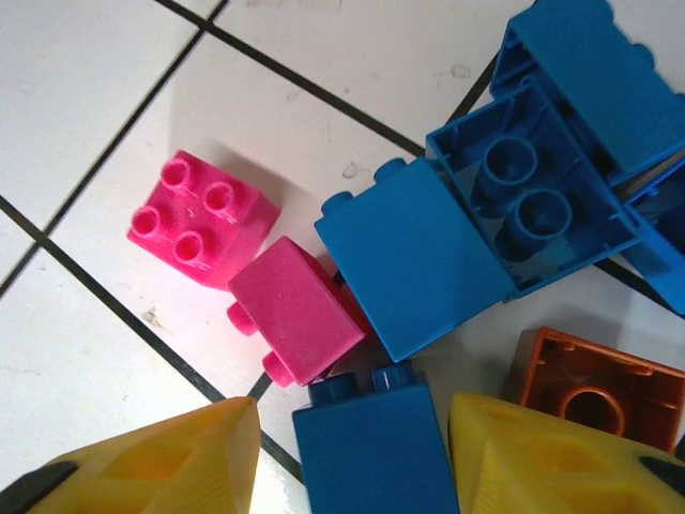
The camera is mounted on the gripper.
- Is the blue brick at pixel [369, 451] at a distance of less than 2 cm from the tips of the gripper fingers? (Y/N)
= Y
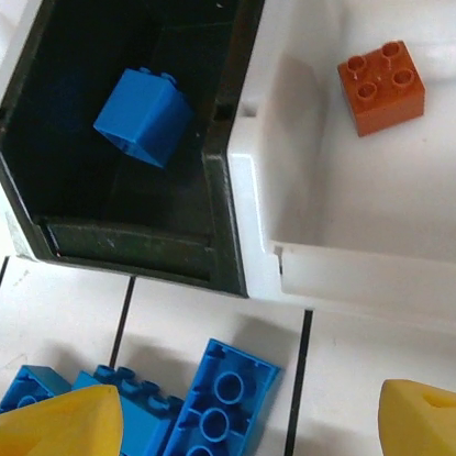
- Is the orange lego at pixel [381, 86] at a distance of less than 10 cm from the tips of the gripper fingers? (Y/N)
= N
